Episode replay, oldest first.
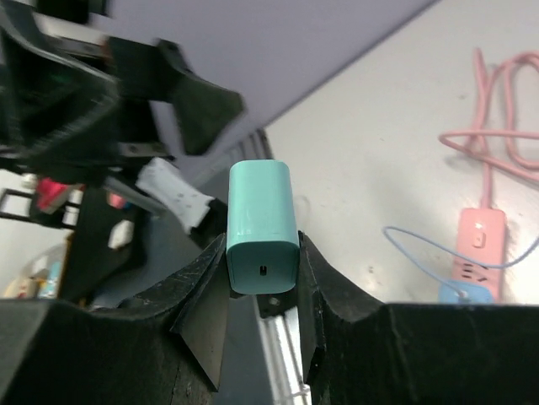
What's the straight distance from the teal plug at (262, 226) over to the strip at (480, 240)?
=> They're about 33 cm apart.
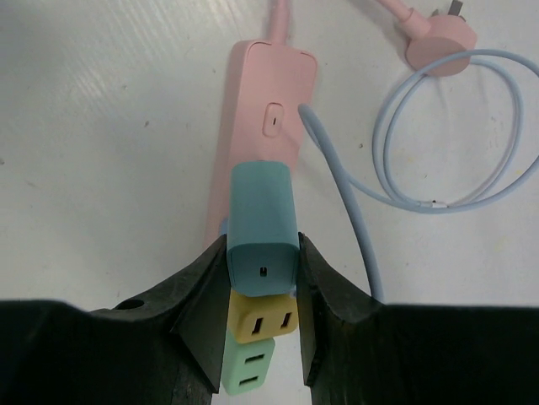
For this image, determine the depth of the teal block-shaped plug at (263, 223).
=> It's roughly 12 cm from the lens.
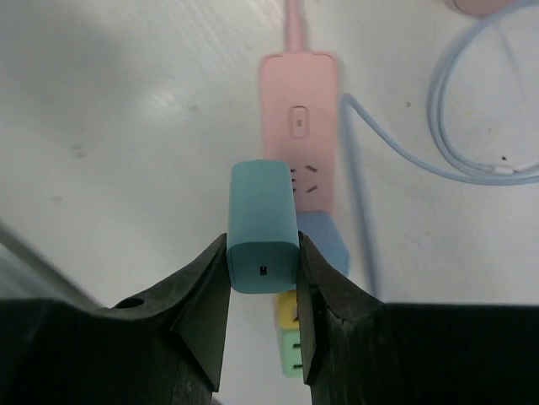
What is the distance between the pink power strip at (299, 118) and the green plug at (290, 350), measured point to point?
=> Roughly 18 cm.
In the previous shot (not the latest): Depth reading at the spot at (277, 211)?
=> 13 cm, roughly.
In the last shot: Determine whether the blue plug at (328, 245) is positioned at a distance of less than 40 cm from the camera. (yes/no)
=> yes
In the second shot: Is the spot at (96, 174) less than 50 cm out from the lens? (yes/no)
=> yes
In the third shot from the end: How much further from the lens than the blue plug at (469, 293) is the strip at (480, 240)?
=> About 5 cm further away.
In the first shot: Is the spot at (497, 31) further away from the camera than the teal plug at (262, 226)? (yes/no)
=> yes
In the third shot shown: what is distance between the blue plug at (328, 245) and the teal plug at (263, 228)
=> I'd say 8 cm.
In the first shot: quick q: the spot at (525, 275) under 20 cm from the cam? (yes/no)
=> no
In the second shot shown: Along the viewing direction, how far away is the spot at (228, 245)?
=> Roughly 12 cm.
